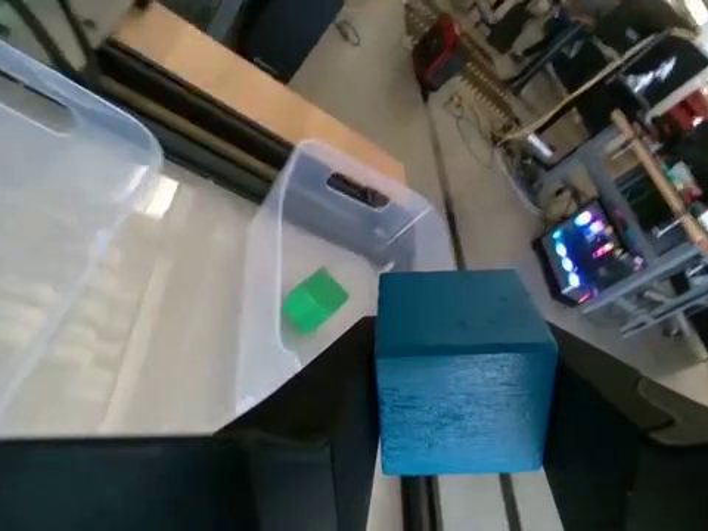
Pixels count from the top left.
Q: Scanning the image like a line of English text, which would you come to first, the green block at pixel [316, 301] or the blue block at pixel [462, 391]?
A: the green block
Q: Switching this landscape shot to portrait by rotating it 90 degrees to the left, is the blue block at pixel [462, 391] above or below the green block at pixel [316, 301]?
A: above
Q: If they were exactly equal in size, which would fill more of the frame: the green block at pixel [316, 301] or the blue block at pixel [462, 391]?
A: the blue block
